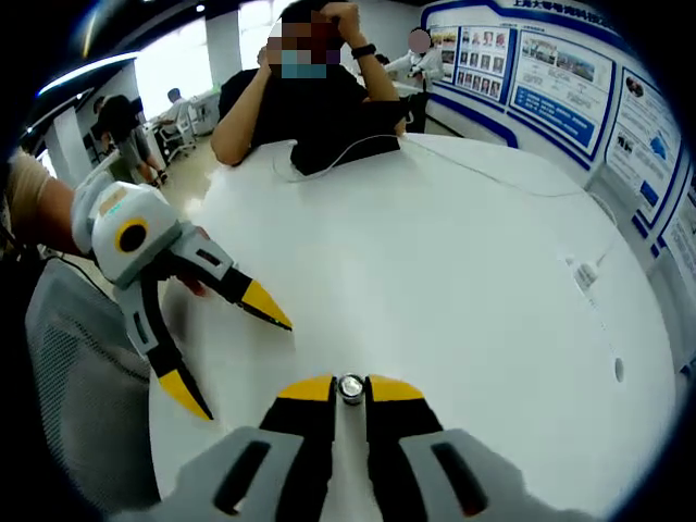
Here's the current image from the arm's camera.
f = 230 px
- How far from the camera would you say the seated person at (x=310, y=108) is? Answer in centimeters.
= 46
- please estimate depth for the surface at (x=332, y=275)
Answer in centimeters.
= 24
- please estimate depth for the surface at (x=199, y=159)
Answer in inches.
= 93
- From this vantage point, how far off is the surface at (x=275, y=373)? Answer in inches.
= 7
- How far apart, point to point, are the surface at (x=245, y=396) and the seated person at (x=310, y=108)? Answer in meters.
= 0.59
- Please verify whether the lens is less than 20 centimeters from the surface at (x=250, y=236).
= No.
